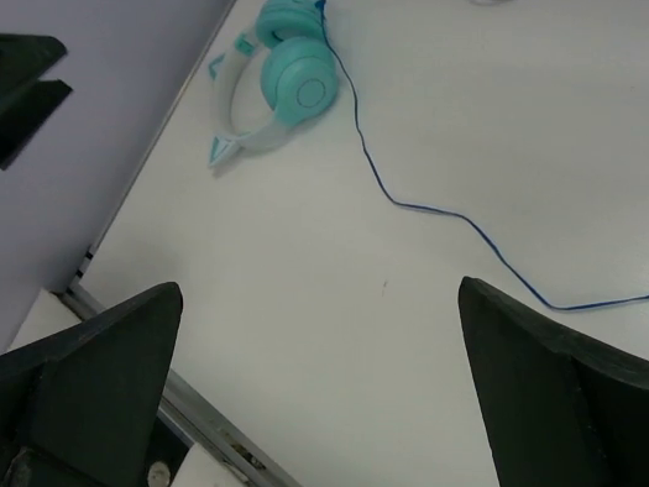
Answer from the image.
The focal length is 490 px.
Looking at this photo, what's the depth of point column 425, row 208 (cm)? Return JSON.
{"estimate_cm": 44.4}
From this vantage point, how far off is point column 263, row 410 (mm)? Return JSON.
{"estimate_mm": 469}
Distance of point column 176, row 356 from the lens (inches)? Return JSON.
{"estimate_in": 21.6}
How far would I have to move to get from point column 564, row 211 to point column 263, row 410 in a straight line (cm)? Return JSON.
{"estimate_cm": 32.1}
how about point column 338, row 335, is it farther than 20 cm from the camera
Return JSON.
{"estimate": true}
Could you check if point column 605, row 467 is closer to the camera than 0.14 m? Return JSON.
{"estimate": true}
